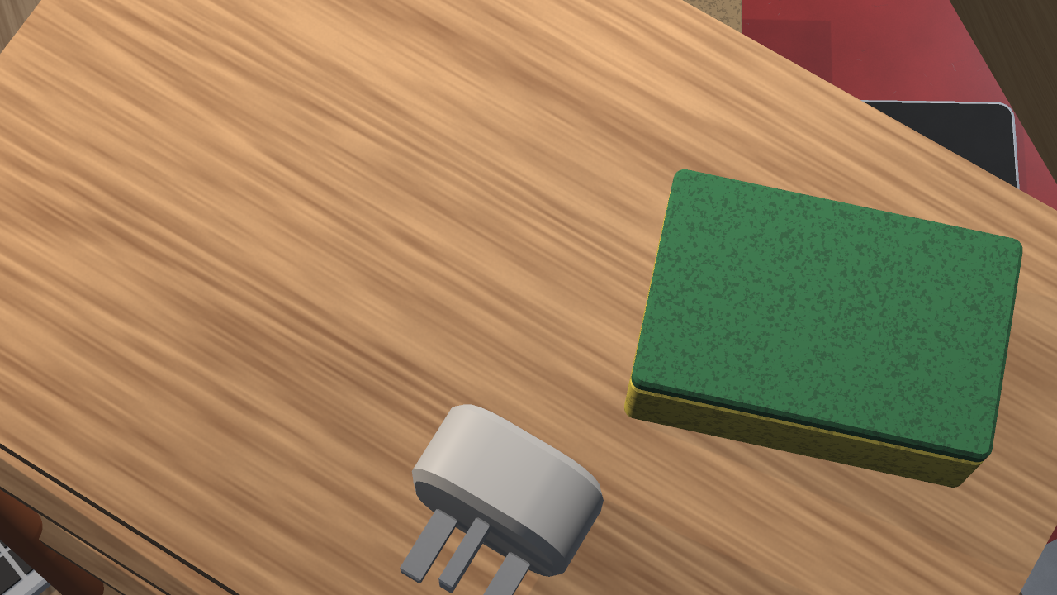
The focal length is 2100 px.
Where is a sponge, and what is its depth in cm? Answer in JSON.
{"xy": [826, 329], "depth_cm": 53.9}
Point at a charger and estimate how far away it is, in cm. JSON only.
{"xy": [500, 501], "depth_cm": 51.6}
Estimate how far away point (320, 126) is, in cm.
59.2
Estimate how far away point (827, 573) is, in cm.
55.6
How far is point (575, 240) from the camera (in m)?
0.583
